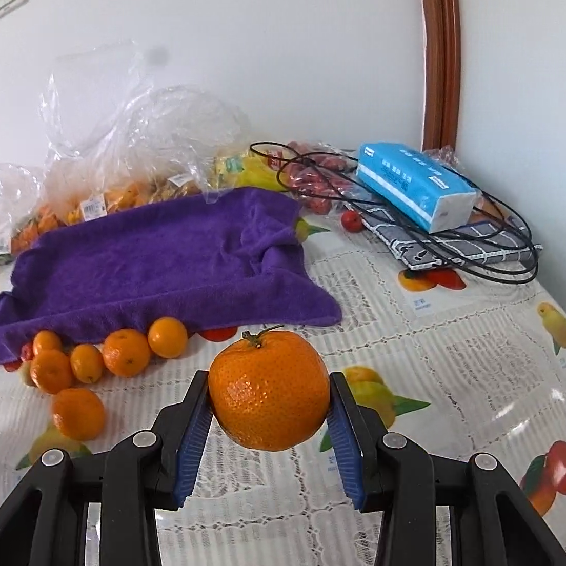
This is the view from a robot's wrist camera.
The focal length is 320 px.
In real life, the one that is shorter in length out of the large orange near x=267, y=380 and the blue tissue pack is the large orange.
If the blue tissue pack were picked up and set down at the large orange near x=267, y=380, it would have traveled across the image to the left.
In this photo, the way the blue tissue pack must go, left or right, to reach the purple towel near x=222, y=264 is left.
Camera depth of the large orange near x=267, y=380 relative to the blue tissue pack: closer.
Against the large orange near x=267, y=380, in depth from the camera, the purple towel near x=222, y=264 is farther.
